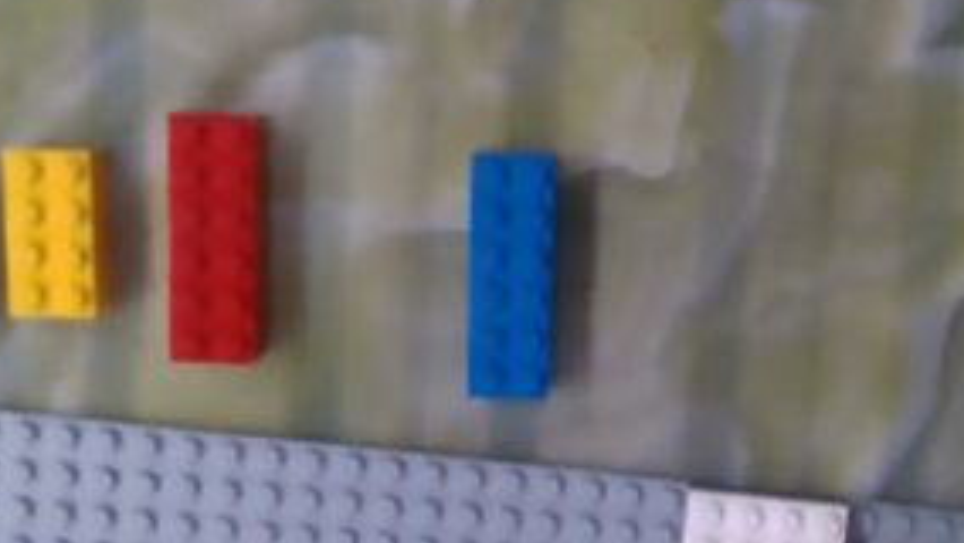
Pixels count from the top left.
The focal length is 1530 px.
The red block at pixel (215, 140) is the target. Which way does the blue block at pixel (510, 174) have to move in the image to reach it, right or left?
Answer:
Left
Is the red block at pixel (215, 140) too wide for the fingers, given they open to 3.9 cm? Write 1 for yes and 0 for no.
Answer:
0
